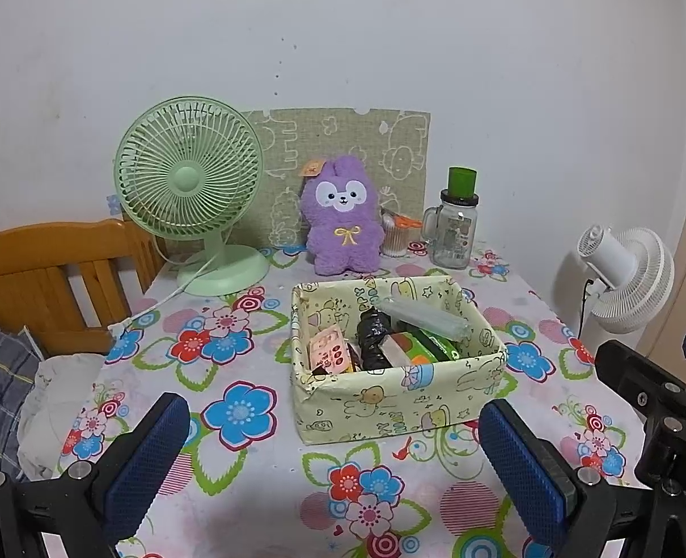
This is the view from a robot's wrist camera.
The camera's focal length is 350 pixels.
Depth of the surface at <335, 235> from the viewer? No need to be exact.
60 cm from the camera.

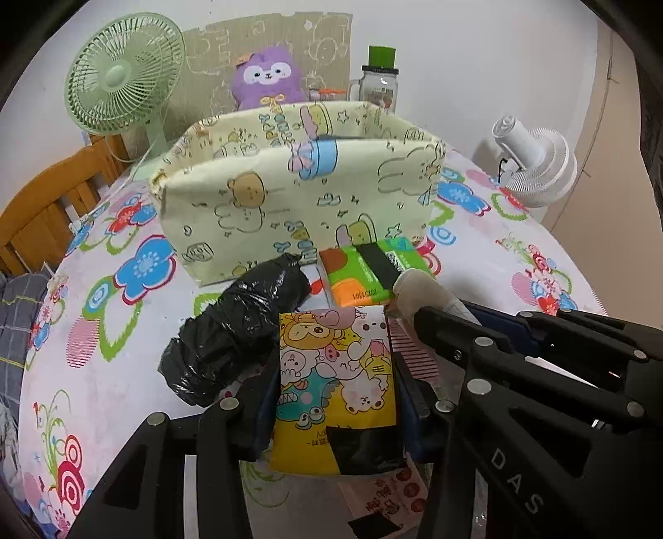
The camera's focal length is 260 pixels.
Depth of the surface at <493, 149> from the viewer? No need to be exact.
65 cm from the camera.

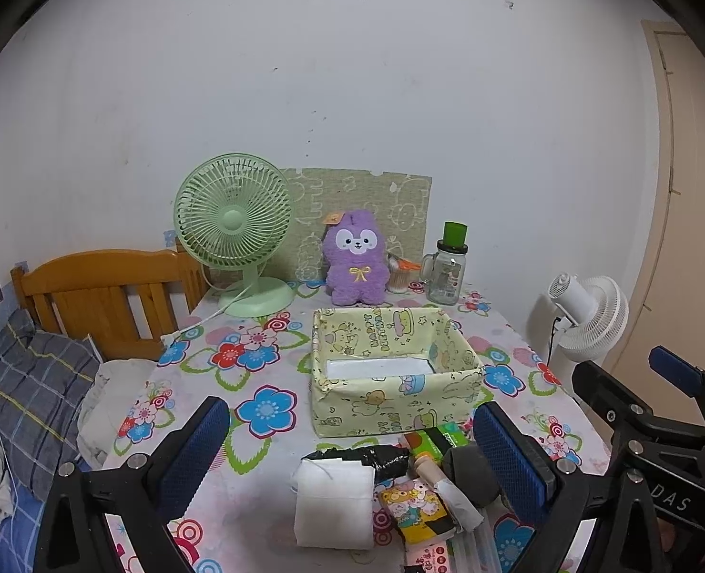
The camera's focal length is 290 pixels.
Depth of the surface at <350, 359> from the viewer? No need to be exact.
44 cm from the camera.

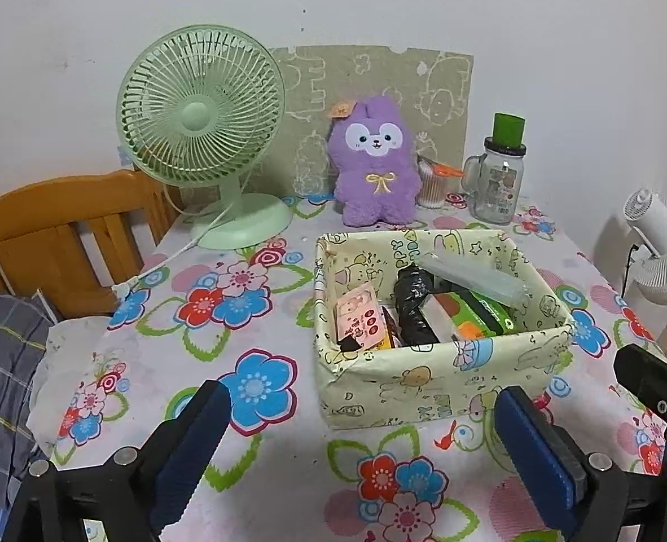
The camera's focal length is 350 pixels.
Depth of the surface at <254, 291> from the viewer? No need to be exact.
43 cm from the camera.

